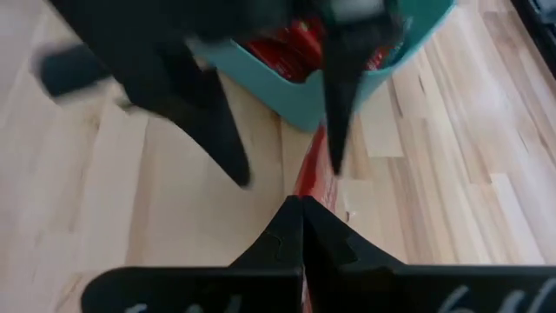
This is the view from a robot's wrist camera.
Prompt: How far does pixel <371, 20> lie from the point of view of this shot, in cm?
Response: 10.9 cm

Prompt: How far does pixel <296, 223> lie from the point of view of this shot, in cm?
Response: 8.0 cm

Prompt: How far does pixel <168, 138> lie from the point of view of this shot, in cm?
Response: 28.2 cm

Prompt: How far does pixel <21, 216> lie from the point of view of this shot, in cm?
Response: 23.8 cm

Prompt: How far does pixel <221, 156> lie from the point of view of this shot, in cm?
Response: 15.2 cm

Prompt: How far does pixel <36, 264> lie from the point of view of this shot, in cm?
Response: 22.5 cm

